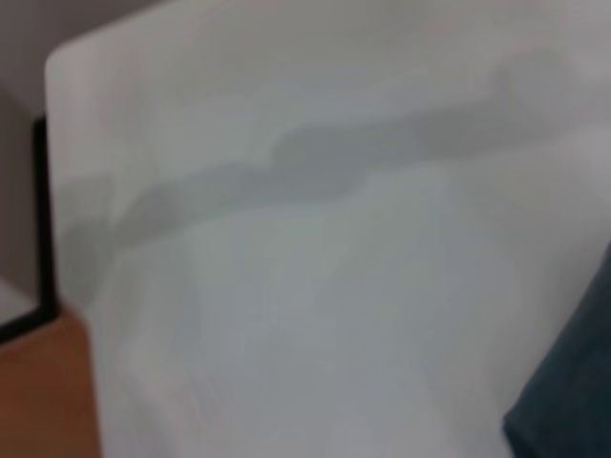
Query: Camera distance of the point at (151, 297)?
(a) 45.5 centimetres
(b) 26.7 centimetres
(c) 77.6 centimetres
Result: (a)
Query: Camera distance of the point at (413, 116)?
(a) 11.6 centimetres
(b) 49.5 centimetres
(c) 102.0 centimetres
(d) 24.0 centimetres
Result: (b)
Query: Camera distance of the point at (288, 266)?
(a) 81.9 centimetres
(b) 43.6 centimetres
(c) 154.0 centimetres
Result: (b)
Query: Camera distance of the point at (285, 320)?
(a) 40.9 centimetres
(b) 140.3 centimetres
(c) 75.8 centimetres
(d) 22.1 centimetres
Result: (a)
